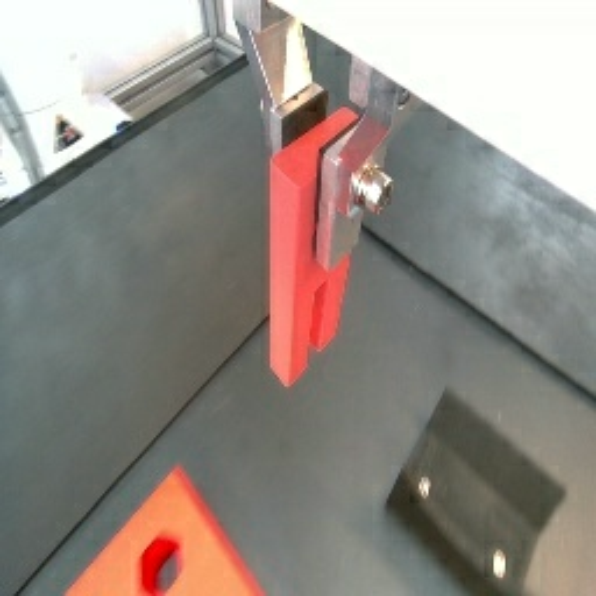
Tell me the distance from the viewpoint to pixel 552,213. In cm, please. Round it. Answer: About 42 cm
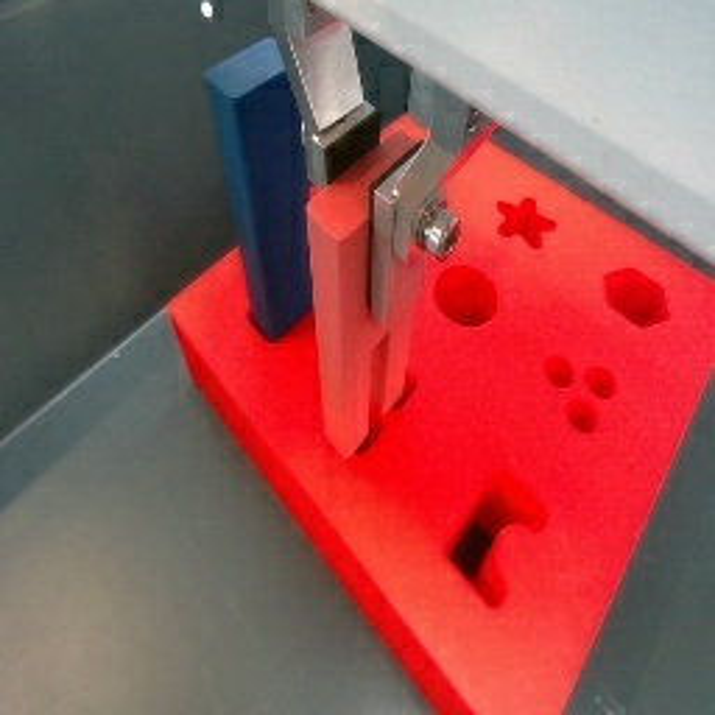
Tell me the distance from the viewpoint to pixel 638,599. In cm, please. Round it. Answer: About 21 cm
